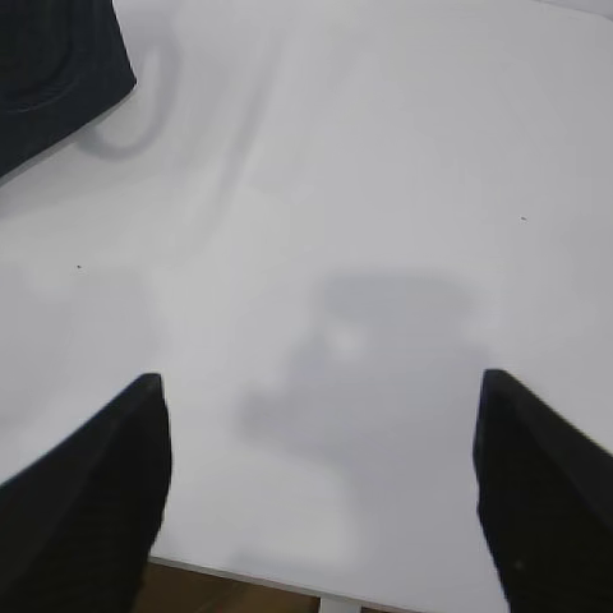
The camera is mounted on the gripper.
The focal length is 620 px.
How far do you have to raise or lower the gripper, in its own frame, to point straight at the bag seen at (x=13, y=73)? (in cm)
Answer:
Go 3.5 cm up.
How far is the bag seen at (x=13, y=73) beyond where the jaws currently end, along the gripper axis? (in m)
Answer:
The bag seen at (x=13, y=73): 0.265 m.
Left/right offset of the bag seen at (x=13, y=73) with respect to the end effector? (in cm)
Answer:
Best guess: 16.2 cm left.
